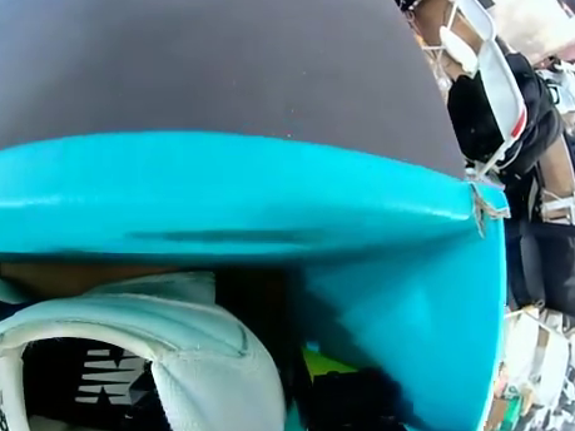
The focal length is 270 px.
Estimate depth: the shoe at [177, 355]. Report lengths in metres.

0.054 metres

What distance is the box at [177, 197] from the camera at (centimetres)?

3.6 centimetres

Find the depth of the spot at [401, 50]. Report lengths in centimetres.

28.1 centimetres

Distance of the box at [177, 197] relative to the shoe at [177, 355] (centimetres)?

4.3 centimetres

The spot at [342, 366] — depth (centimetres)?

8.9 centimetres

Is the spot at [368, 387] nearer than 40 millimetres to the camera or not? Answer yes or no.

No

